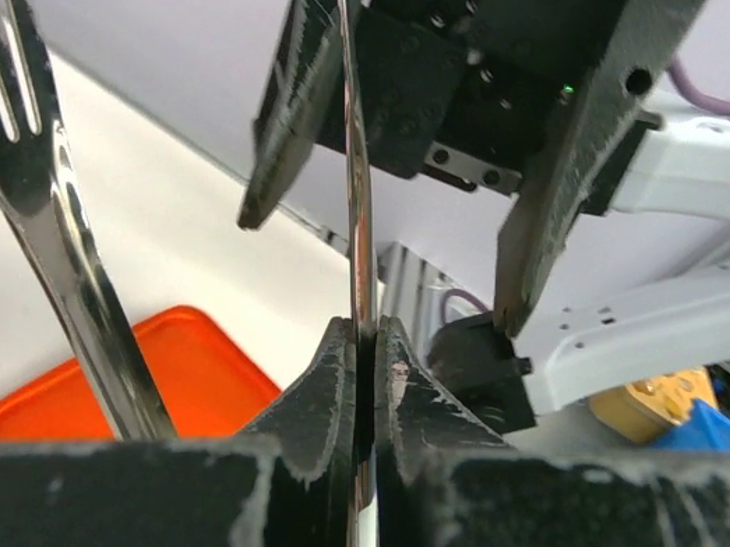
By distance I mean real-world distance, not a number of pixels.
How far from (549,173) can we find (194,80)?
0.598 metres

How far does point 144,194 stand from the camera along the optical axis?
537mm

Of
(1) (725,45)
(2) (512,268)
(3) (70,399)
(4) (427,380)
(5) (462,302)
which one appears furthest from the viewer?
(5) (462,302)

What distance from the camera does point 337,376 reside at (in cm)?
10.3

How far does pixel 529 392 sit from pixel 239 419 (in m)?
0.205

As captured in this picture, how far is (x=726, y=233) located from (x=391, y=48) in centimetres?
64.6

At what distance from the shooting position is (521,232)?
0.163 m

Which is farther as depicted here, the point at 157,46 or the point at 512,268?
the point at 157,46

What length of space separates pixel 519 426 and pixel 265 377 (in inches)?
7.54

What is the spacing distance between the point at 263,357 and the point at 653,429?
53.2 centimetres

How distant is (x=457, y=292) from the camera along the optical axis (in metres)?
0.770

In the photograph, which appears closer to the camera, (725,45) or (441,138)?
(441,138)

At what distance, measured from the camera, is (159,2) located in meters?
0.632

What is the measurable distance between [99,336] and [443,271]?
0.678 m

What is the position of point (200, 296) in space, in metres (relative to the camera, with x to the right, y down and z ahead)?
(-0.134, 0.019, 0.497)

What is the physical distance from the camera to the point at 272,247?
0.602 metres

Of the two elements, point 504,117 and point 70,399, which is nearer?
point 504,117

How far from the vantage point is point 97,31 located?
657 millimetres

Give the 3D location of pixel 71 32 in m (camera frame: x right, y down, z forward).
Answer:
(-0.325, -0.267, 0.662)

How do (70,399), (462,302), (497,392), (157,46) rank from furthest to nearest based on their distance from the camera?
(462,302) → (157,46) → (497,392) → (70,399)

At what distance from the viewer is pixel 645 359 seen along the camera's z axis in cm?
40.0

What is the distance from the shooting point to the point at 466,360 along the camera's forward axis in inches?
16.81

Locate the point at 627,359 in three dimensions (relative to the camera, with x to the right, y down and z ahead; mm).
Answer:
(176, 57, 402)
